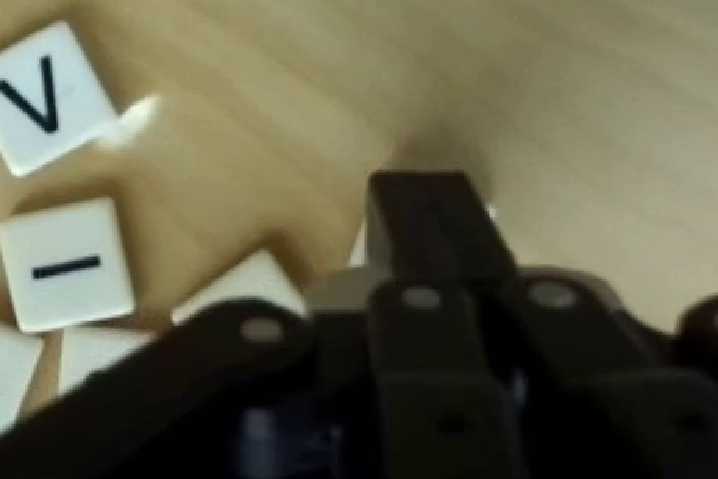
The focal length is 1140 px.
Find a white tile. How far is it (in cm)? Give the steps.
Location: (36, 88)
Opposite edges: (12, 47), (68, 151)
Apparent size = sqrt((68 - 12)**2 + (151 - 47)**2) = 118 px
Physical size ~ 1.8 cm
Depth = focal length * physical size / apparent size = 1140 * 1.8 / 118 = 17.4 cm
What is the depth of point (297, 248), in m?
0.181
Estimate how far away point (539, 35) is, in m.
0.179
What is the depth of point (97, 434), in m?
0.103
